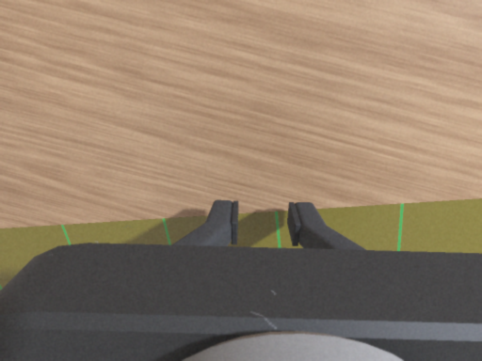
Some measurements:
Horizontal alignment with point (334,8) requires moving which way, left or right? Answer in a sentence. Relative to the gripper, point (334,8) is on the right.
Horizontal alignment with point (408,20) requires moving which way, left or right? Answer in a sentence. Relative to the gripper, point (408,20) is on the right.
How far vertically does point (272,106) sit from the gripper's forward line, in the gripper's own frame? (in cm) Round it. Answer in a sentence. The end-effector-frame vertical offset from the gripper line to point (272,106) comes out to 5 cm up.
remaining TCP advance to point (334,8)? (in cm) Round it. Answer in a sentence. The fingertips would come level with point (334,8) after a forward move of 1 cm.
